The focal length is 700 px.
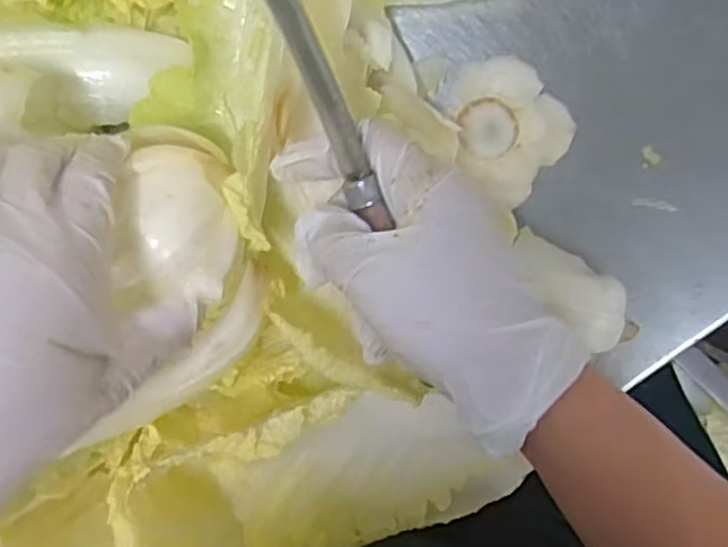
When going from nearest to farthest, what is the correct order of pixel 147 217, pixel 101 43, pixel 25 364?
pixel 25 364
pixel 147 217
pixel 101 43

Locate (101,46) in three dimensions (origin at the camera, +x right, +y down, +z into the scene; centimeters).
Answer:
(-13.3, -11.5, 35.6)

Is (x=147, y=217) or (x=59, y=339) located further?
(x=147, y=217)

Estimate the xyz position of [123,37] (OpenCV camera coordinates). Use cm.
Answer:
(-12.1, -11.9, 35.5)

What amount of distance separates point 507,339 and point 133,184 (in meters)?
0.169

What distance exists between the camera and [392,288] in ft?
0.855

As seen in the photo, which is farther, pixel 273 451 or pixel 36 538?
pixel 36 538

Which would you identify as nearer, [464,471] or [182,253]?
[182,253]

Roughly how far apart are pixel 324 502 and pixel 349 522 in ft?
0.056

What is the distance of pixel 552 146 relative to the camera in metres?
0.371

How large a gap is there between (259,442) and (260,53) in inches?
6.78

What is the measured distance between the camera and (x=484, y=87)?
36.8 centimetres

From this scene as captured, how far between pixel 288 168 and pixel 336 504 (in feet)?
0.598

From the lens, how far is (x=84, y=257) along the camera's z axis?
0.854 feet

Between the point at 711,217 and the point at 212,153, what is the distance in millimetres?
266

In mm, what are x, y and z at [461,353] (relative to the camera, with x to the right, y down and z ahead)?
(35, 29, 254)

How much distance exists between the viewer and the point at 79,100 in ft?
1.194

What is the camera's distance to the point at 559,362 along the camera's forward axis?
9.86 inches

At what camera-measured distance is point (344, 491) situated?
375 mm

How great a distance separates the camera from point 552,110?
368 millimetres

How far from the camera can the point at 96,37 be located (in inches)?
13.94

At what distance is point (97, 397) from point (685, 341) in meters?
0.305

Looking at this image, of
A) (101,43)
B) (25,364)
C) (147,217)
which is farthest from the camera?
(101,43)
